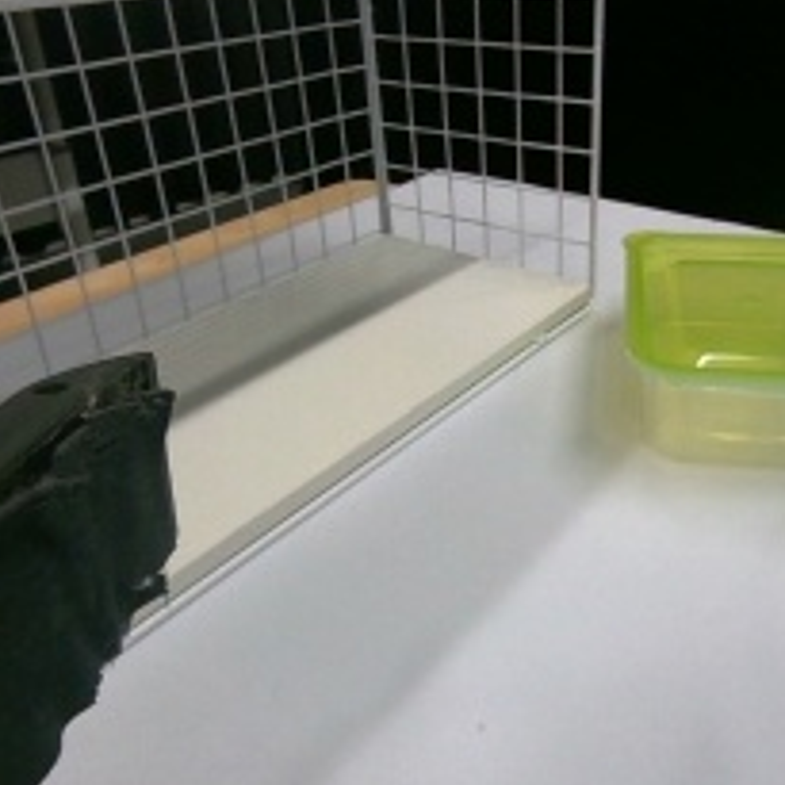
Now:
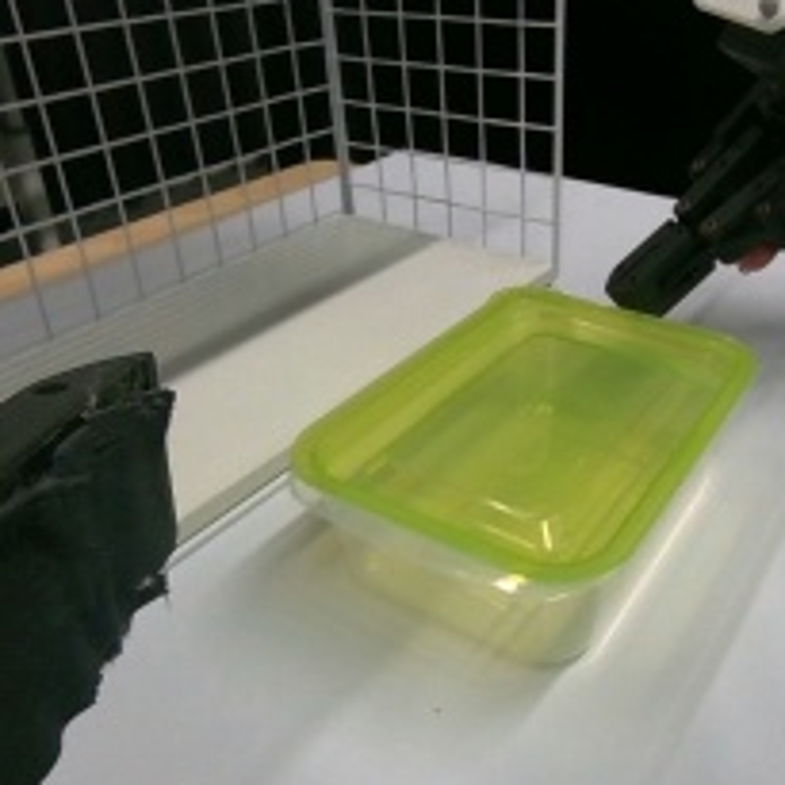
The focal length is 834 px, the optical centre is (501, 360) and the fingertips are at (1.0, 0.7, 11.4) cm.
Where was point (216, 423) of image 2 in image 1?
[260, 442]
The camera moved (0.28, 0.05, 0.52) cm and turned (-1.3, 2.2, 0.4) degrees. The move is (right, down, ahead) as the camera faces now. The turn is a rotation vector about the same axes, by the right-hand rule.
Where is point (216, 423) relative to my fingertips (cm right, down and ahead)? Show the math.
Same point in image 1: (260, 442)
Lens distortion: small, but there's too little parallax to triangulate reliably
Depth ≈ 33.0 cm
Right of the camera = (x - centre x) * depth / focal length = (216 - 501) * 33.0 / 834 = -11.3 cm
Down from the camera = (y - centre y) * depth / focal length = (423 - 360) * 33.0 / 834 = 2.5 cm
From the fingertips = (right, down, depth) - fingertips = (-11.3, 2.5, 33.0) - (1.0, 0.7, 11.4) = (-12.3, 1.8, 21.6) cm
If I closed now, would that point be between the fingertips? no
